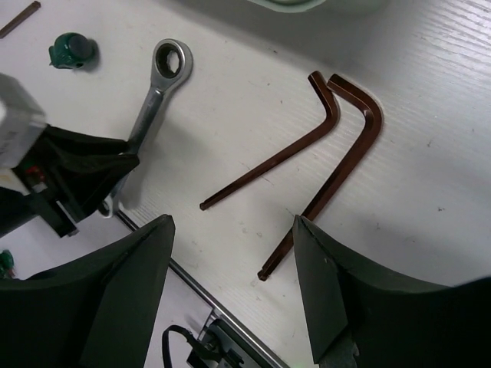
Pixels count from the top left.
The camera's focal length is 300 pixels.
<question>To separate the reddish-brown hex key at column 340, row 86 from the short wrench at column 166, row 80 by inserting the gripper between them, on which side of the short wrench at column 166, row 80 does it enter in the image, right or left?</question>
<answer>right</answer>
<question>If the gripper shifted slightly right, as seen from its camera, would its distance to the short wrench at column 166, row 80 become smaller or larger?</question>
<answer>larger</answer>
<question>If we cropped this photo down to only its left half, would the reddish-brown hex key at column 340, row 86 still be in it?</question>
<answer>no</answer>
